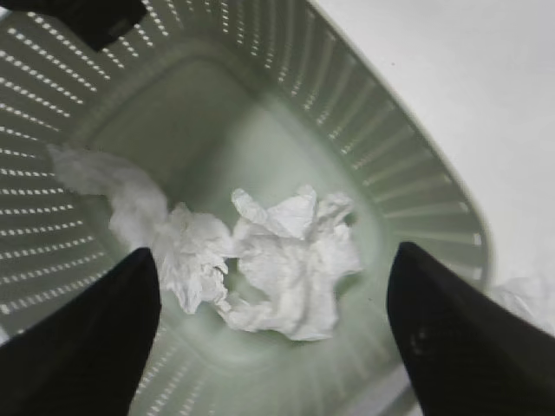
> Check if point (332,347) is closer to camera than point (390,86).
Yes.
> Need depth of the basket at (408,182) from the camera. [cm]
Approximately 25.3 cm.
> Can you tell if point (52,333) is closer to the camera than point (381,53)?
Yes.
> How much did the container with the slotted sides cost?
I can't tell the container's price from the photo.
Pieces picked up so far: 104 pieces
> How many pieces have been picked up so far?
104 pieces
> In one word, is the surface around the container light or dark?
Light
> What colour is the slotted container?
Pale grey-green
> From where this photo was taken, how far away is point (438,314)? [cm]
Close to 9.1 cm.
